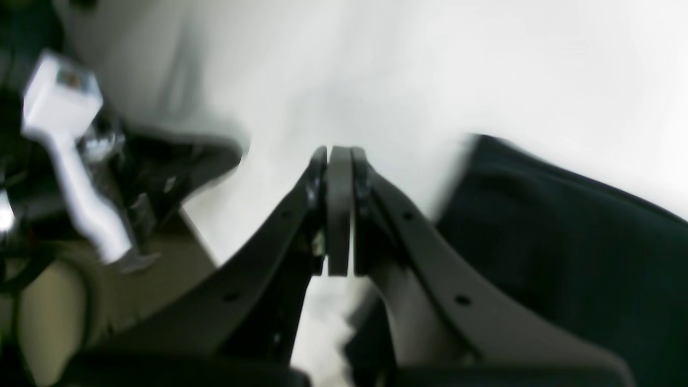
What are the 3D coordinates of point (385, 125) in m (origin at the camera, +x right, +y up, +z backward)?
(0.033, 0.055, -0.238)

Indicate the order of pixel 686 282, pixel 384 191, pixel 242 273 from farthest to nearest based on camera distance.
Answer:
pixel 686 282
pixel 384 191
pixel 242 273

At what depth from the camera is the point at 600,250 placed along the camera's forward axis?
0.561 feet

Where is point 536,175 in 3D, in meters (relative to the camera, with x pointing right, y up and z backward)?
(0.121, 0.012, -0.186)

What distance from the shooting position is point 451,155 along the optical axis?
212mm

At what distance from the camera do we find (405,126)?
231 mm

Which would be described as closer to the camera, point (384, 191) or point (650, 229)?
point (384, 191)

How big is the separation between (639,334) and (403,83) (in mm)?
216

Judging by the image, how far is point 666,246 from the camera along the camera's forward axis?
157 mm

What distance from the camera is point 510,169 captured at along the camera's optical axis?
19.3 centimetres

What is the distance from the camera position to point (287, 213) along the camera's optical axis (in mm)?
86

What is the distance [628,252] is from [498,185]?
0.077 metres

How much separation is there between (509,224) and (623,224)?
0.058 metres

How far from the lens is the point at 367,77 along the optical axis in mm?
249

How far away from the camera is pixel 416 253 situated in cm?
7.0

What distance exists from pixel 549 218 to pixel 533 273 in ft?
0.120

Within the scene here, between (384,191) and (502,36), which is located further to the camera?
(502,36)

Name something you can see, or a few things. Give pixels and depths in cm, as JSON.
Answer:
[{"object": "black shirt", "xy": [564, 242], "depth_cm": 17.9}]
